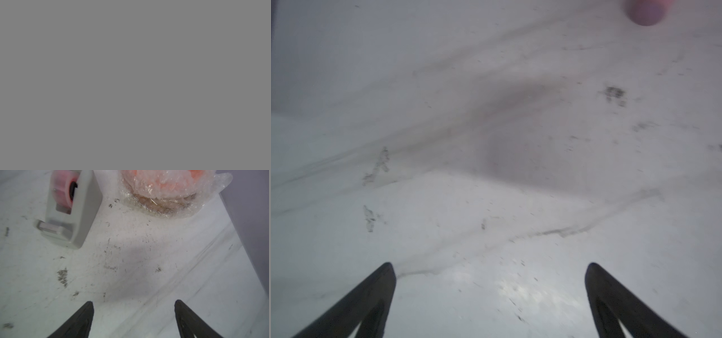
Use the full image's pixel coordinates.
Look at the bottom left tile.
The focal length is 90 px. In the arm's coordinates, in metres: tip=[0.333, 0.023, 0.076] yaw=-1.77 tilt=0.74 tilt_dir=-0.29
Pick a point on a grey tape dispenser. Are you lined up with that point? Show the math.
Grey tape dispenser: pixel (69, 209)
Where the gripper would land, going straight down: (129, 296)
Offset right in the image ~ -0.092 m
Offset up in the image ~ 0.116 m
Image right, in the arm's axes = (cos(yaw), sin(yaw)) = (cos(-1.77), sin(-1.77)) = (-0.198, -0.980)
Image up, in the arm's axes = (-sin(yaw), cos(yaw)) = (0.980, -0.198)
Move = offset right * image right + offset up * image up = -0.092 * (-0.198, -0.980) + 0.116 * (0.980, -0.198) = (0.132, 0.067) m
New position = tip + move = (0.333, 0.023) + (0.132, 0.067) = (0.465, 0.090) m
Distance to move = sqrt(0.132**2 + 0.067**2) = 0.148 m
Lined up (within 0.02 m)? 0.148 >= 0.02, so no
